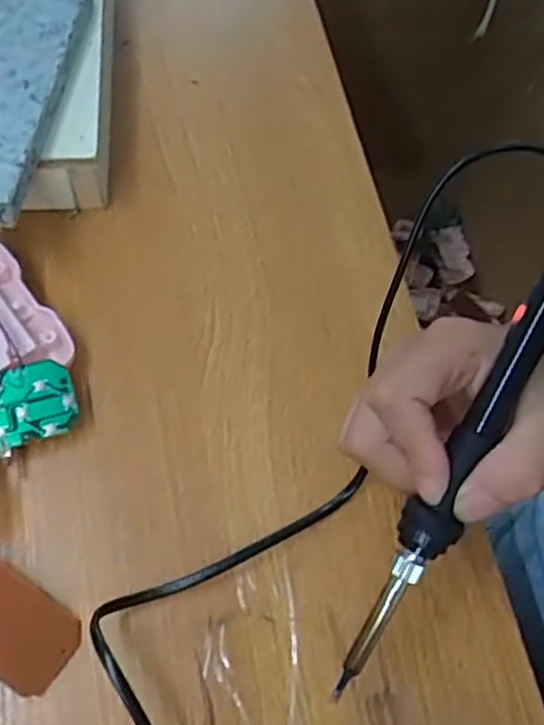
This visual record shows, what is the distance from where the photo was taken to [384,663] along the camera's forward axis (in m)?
0.32

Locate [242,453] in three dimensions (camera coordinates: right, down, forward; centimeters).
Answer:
(-1.5, 4.6, 35.8)

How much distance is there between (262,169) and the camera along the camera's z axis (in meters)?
0.43

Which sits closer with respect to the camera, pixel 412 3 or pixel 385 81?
pixel 412 3

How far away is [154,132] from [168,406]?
176 mm

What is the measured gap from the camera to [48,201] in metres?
0.40

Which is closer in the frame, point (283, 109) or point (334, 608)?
point (334, 608)

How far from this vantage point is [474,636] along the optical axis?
0.32 m

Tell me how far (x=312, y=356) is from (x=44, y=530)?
16.1 centimetres

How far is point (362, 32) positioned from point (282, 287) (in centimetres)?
96.2

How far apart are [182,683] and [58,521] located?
0.306ft

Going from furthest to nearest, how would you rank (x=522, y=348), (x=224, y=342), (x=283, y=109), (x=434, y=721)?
(x=283, y=109), (x=224, y=342), (x=434, y=721), (x=522, y=348)

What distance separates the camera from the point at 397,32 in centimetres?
122.0

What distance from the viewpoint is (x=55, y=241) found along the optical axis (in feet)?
1.31

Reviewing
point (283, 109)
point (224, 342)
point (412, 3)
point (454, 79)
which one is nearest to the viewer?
point (224, 342)

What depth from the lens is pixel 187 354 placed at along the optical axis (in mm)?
379

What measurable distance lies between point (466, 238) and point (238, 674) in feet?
3.66

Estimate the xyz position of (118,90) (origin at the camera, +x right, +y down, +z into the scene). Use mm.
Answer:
(-94, -166, 441)

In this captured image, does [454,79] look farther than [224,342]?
Yes

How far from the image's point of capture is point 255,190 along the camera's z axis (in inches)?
16.72

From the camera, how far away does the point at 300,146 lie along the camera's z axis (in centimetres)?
44.1

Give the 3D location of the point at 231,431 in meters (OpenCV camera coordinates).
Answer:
(-0.021, 0.035, 0.363)
